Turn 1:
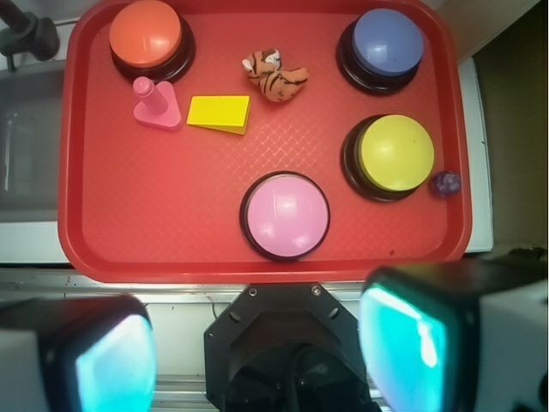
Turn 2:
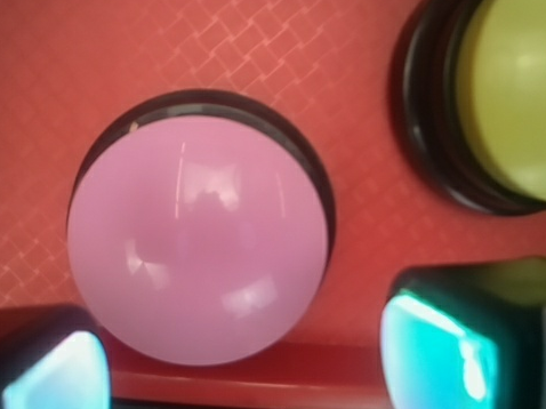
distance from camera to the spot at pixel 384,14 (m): 0.125
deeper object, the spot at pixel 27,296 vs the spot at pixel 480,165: spot at pixel 27,296
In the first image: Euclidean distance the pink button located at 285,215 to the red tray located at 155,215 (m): 0.132
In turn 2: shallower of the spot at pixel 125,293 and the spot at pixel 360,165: spot at pixel 125,293
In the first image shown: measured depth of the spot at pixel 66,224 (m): 0.266
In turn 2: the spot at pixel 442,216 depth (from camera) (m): 0.141
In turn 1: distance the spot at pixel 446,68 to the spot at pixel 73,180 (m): 0.404
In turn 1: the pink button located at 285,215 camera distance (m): 0.250
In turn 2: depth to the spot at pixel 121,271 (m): 0.099
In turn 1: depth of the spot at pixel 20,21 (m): 0.248
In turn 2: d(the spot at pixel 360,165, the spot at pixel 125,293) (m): 0.087
